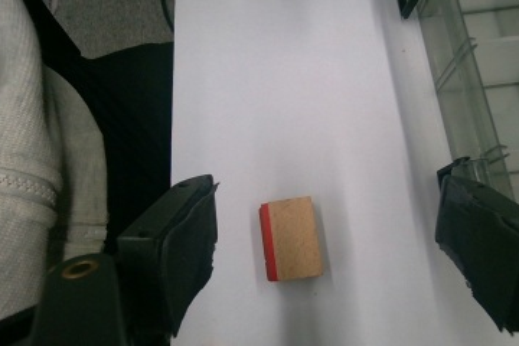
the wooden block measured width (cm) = 2.4
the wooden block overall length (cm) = 3.4
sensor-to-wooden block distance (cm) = 13.8
